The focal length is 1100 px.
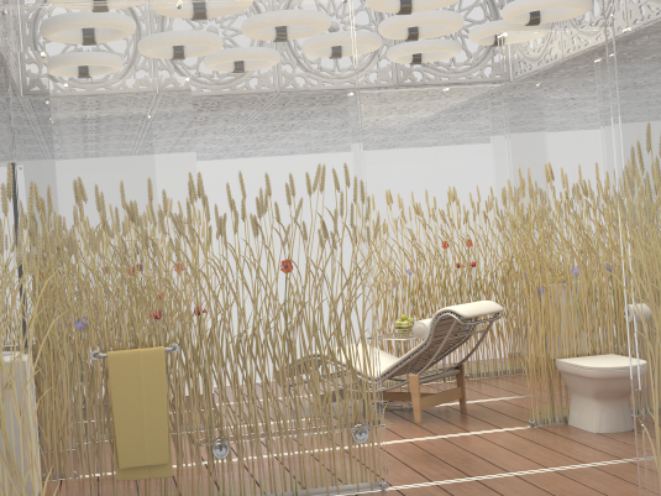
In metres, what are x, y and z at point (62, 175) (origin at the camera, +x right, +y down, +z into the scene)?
(-1.33, -0.36, 5.40)

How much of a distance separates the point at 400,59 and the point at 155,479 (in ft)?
20.2

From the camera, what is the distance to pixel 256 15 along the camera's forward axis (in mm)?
5620

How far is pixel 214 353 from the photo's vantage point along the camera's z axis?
219 inches

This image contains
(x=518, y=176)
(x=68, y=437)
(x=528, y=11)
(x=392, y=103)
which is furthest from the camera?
(x=392, y=103)

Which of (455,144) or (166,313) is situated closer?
(166,313)

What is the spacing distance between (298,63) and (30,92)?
4.47 feet

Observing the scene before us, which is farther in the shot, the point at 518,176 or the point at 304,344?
the point at 518,176

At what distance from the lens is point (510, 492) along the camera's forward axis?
5522 mm

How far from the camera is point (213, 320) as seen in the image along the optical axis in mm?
5558

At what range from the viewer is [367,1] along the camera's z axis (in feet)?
26.1

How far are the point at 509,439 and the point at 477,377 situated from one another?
2912mm

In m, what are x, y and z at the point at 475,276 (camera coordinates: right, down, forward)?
(1.28, 0.25, 9.81)

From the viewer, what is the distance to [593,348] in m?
7.35

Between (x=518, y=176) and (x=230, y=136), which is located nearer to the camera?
(x=230, y=136)

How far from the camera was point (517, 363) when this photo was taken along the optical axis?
9.89m

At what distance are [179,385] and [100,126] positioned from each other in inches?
53.5

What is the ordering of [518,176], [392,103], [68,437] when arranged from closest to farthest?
[68,437] → [518,176] → [392,103]

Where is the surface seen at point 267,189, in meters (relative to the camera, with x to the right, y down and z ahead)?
(-0.32, -0.30, 5.62)

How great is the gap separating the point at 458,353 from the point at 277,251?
4471 millimetres

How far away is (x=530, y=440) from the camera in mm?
6838

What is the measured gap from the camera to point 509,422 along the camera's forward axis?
24.6 ft

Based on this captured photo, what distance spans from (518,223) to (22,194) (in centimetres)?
333
